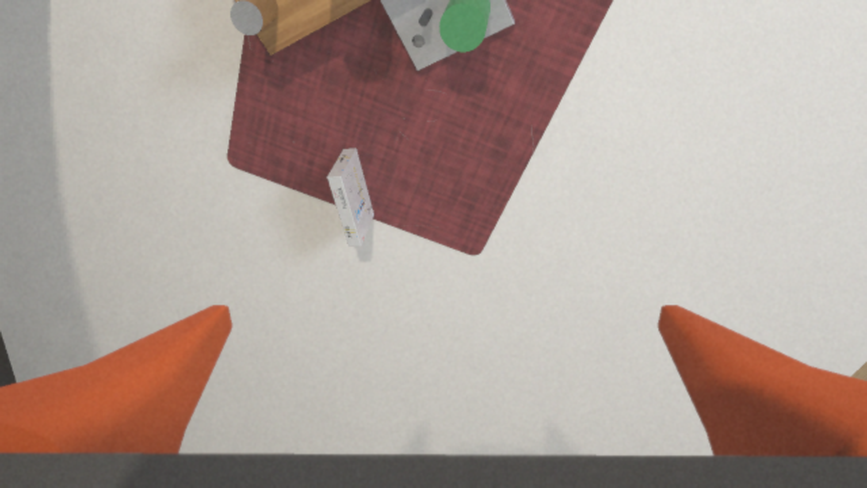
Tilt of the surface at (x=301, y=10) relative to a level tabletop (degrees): 0
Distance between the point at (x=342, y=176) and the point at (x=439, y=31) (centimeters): 14.0
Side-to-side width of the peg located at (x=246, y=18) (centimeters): 2.3
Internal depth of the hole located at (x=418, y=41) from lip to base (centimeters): 0.9
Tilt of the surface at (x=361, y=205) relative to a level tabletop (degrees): 90
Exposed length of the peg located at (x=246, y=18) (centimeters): 3.1
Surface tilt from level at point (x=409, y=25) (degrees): 0
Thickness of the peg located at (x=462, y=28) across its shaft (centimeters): 3.2
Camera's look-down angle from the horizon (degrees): 53
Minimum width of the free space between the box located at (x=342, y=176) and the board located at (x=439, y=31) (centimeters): 9.7
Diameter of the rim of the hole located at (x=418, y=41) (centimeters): 1.0
